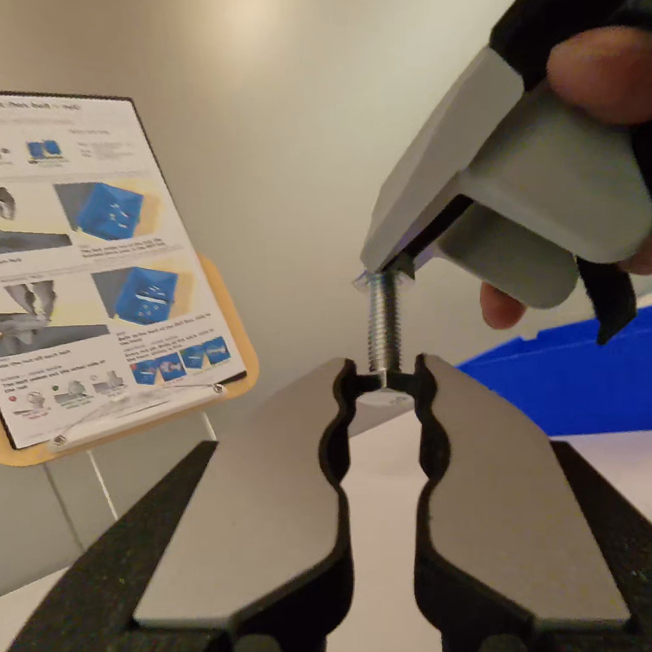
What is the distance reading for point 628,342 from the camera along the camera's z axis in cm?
40.1

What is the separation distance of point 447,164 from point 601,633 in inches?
3.79

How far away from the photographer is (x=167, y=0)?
33.39 inches

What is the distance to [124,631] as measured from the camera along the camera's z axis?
5.9cm

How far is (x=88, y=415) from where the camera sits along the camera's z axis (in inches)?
23.26

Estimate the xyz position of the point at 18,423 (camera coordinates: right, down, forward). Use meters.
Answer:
(-0.341, 0.118, 0.565)

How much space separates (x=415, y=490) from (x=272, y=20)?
852 millimetres

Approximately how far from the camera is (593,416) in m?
0.446

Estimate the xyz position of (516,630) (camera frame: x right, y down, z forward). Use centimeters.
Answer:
(2.6, 4.1, 5.5)

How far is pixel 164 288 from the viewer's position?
2.260 feet

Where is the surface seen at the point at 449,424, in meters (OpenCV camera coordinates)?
(0.027, 0.022, 0.096)

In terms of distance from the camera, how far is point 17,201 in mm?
659

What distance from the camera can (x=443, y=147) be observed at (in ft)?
0.363

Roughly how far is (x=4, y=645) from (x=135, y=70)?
750 millimetres

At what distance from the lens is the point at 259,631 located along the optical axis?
59 mm
